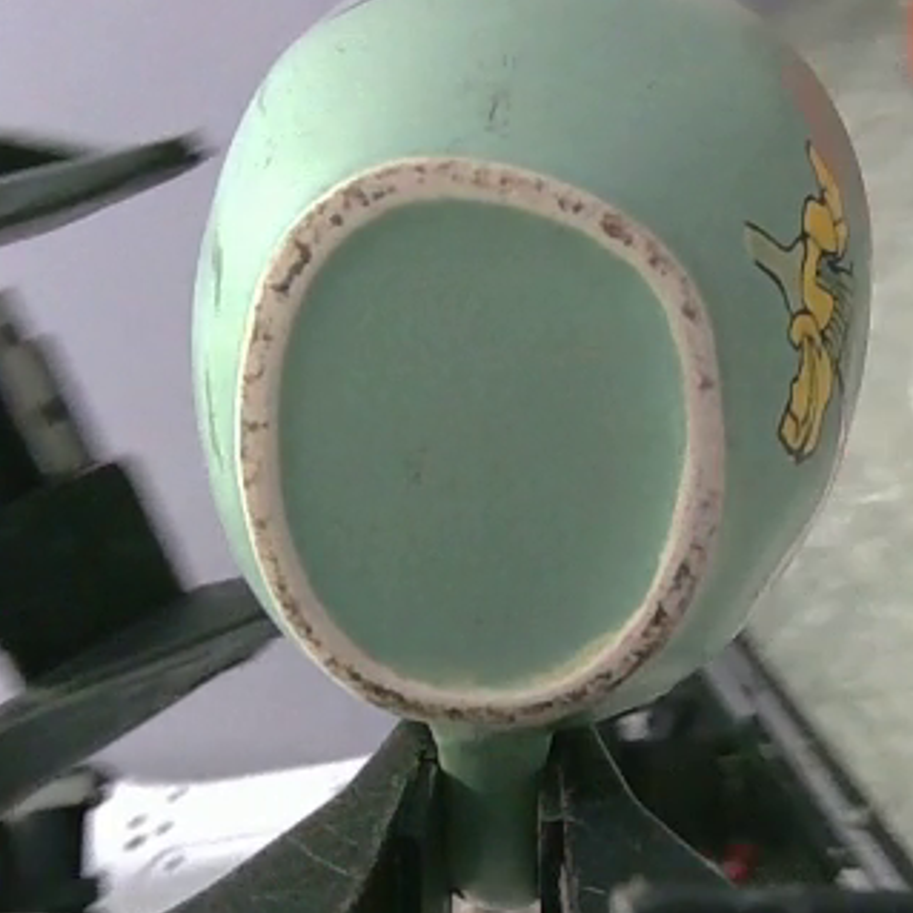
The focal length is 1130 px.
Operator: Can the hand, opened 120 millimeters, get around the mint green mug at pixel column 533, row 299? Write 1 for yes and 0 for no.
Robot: 1
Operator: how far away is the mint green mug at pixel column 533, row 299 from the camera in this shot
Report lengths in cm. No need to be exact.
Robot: about 9 centimeters
